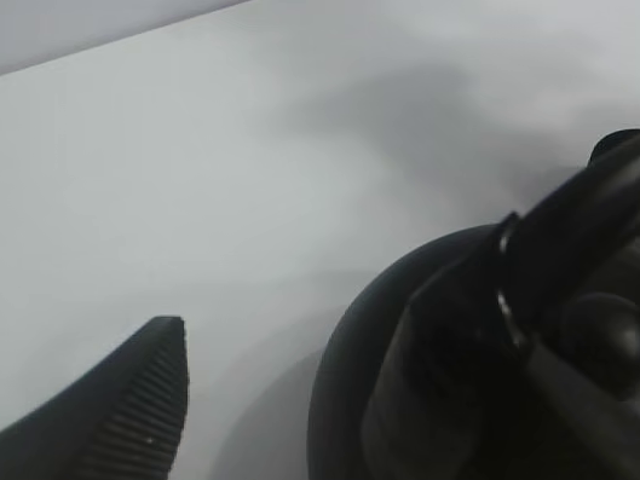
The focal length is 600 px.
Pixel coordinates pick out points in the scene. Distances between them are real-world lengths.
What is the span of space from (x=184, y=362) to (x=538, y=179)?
0.234 metres

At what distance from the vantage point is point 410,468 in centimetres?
11.6

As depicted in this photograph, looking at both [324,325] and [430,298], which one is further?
[324,325]

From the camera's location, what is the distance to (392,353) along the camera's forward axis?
0.112m

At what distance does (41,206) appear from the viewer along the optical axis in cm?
31.3

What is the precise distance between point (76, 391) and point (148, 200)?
0.760 ft

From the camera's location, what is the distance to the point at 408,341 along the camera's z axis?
10.4 cm

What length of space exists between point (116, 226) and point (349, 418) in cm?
18.9

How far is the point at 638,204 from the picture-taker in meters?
0.091

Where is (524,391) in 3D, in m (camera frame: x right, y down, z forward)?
(0.031, 0.023, 0.093)

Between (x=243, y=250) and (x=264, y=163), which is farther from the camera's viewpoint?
(x=264, y=163)

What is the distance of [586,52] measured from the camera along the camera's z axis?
1.191 ft

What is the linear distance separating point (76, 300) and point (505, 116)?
241 millimetres

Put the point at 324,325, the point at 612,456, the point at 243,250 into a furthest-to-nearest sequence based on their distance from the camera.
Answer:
1. the point at 243,250
2. the point at 324,325
3. the point at 612,456

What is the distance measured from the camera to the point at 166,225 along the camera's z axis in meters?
0.299

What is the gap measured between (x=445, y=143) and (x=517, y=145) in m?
0.037

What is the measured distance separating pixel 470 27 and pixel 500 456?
13.53 inches

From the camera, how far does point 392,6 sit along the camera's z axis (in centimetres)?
41.1

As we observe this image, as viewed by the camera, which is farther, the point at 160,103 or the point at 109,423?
the point at 160,103

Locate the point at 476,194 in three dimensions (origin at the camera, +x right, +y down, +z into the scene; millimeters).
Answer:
(78, -23, 298)

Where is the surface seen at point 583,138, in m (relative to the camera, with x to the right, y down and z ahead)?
(0.141, -0.054, 0.317)

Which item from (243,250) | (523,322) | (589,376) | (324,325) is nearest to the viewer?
(523,322)

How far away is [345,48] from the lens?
382 millimetres
